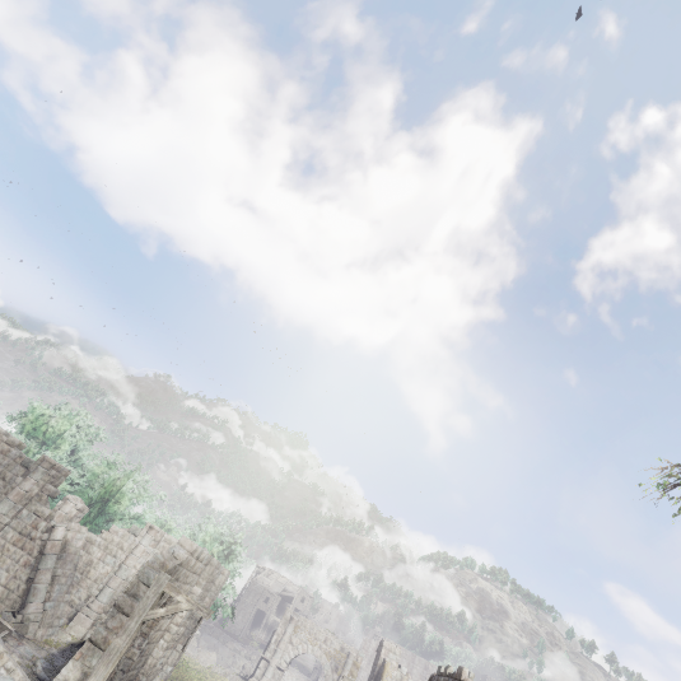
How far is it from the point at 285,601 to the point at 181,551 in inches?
2658

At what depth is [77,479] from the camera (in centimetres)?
3187

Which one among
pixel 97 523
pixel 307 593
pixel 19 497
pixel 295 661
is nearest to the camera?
pixel 19 497

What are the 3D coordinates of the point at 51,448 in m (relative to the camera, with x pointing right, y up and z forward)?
(-26.05, -9.79, 38.53)

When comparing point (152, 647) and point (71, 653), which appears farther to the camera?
point (71, 653)

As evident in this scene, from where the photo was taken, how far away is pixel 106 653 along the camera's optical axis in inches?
351

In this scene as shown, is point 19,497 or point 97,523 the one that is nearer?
point 19,497

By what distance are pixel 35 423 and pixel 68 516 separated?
14376 mm

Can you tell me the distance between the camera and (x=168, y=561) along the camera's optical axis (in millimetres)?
15353

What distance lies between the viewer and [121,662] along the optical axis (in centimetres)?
1654

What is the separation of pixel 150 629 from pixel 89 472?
18.8 metres

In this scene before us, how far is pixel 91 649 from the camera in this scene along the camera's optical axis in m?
13.3

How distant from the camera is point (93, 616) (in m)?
23.2

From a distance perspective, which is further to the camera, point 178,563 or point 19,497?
point 19,497

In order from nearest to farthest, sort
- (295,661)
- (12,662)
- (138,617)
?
1. (138,617)
2. (12,662)
3. (295,661)

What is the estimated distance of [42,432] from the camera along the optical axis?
37299 mm

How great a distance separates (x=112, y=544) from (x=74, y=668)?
1430 cm

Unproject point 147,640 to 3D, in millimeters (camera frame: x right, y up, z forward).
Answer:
(-7746, -12132, 17161)

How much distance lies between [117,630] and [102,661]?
6.08 m

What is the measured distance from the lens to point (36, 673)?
619 inches

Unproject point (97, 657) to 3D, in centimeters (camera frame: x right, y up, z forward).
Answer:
(-749, -983, 1327)

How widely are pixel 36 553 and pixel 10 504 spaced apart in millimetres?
2787

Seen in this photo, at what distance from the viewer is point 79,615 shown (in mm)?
23120
